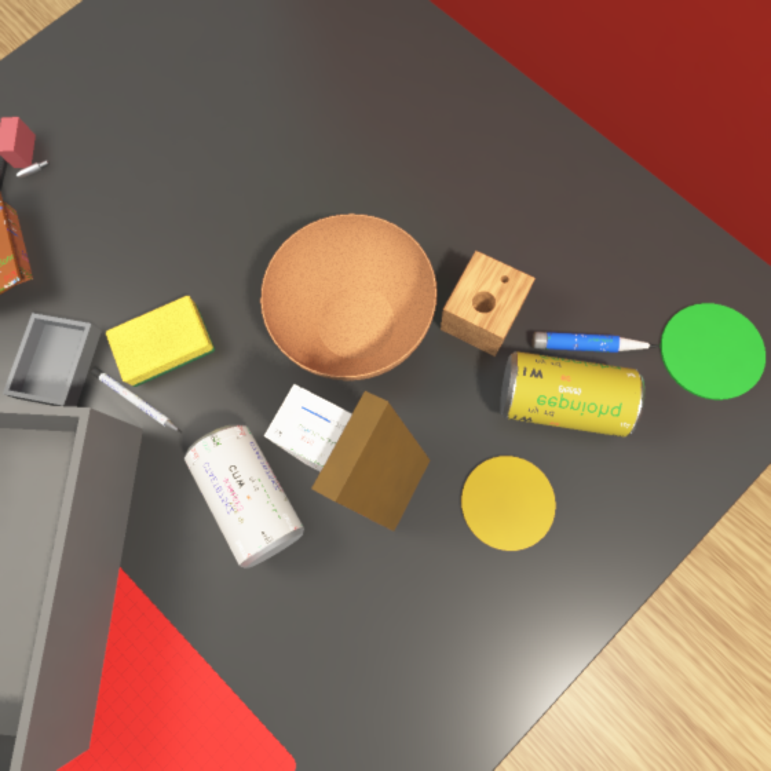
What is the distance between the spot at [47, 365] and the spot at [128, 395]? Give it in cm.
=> around 10.3 cm
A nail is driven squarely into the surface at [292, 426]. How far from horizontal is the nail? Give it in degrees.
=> around 90 deg
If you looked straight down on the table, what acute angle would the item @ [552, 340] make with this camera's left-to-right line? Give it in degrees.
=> around 4 deg
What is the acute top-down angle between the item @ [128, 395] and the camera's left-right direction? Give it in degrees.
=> around 34 deg
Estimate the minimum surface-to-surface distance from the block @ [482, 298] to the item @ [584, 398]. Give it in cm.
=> around 1.4 cm
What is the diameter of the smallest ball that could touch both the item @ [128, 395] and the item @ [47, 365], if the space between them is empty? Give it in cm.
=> around 0.8 cm
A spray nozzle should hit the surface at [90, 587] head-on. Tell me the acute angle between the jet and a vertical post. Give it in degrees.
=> around 90 deg
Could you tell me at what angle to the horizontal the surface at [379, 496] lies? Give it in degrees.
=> around 78 deg
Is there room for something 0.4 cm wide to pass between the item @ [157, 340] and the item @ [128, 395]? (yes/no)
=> yes
